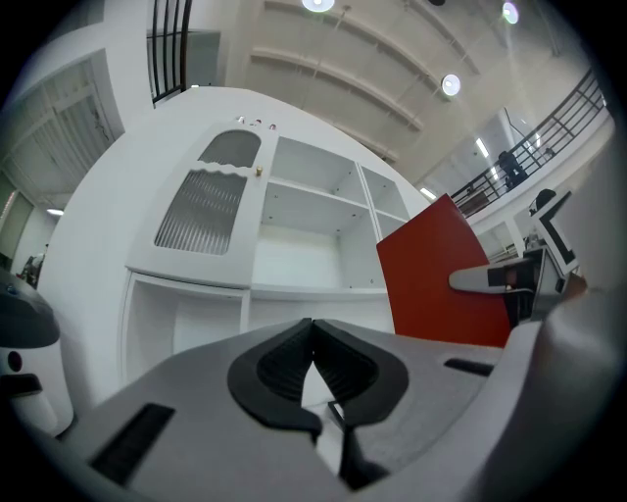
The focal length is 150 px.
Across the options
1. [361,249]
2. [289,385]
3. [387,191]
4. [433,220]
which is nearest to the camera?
[289,385]

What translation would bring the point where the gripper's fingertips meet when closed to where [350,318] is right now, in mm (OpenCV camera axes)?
(156, 252, 497)

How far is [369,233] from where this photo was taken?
537 mm

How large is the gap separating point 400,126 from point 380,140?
82.8 cm

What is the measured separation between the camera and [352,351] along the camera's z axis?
6.7cm

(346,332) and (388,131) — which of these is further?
(388,131)

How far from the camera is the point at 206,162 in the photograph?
0.363 metres

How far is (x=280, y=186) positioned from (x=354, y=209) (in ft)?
0.949

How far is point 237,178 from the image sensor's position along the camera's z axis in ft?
1.238

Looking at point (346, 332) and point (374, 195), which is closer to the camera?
point (346, 332)

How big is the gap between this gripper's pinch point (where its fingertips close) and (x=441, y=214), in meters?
0.230

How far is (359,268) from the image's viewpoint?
0.570 metres

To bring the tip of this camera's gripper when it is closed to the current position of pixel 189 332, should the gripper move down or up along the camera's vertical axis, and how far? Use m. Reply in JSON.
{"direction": "down", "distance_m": 0.223}

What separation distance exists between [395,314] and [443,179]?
6880mm

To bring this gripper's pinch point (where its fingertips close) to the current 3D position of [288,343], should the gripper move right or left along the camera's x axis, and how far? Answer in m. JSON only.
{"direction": "left", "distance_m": 0.022}

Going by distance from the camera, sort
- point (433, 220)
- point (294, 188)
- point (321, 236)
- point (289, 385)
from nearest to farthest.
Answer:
point (289, 385)
point (433, 220)
point (294, 188)
point (321, 236)

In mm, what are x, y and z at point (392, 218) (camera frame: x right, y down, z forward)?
(352, -137, 604)

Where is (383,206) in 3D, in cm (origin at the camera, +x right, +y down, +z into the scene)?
(44.2, -26.7, 85.9)

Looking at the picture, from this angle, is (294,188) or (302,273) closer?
(294,188)

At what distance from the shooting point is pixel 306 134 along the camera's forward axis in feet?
3.747

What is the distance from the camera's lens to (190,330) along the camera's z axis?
0.369 metres

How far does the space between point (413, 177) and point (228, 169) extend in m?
6.273

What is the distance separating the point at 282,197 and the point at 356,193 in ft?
1.163

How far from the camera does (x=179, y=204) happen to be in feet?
0.957

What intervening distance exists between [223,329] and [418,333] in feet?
1.747

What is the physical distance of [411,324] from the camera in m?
0.196

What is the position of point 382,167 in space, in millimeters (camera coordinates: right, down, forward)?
(771, -908, 1434)
